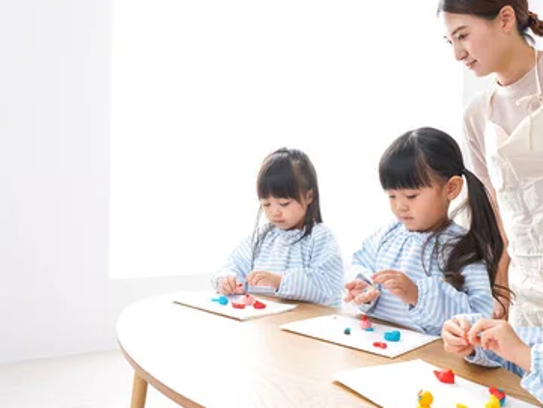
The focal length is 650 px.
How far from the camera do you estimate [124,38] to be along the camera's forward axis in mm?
3017

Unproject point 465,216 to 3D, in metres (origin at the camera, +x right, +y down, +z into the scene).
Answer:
(0.48, 0.03, 1.59)

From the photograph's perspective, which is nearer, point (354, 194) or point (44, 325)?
point (44, 325)

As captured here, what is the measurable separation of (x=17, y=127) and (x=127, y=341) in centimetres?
157

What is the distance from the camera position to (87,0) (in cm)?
268

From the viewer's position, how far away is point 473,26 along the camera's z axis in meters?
1.52

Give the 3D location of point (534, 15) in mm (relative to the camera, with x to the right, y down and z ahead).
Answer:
(647, -462, 1559)

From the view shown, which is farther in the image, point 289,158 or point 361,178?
point 361,178

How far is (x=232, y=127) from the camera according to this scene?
3.36 m

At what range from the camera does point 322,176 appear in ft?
12.2

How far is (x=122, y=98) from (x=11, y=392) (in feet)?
4.58

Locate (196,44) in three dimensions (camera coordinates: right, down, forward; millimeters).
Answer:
(-371, -788, 3195)

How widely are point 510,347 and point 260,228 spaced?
117 centimetres

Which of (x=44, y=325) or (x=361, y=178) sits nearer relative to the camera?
(x=44, y=325)

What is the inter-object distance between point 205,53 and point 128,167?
69cm

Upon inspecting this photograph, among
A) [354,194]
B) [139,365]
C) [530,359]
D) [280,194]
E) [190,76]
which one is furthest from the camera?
[354,194]

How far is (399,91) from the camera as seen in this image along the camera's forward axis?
3.95m

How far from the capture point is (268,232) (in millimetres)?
1967

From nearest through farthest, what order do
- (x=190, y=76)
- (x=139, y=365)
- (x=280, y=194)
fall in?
(x=139, y=365)
(x=280, y=194)
(x=190, y=76)

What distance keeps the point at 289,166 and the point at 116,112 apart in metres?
1.42

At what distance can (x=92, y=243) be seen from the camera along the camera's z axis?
2.74 meters

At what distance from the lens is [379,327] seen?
1377 mm

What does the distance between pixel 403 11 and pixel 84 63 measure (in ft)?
6.90
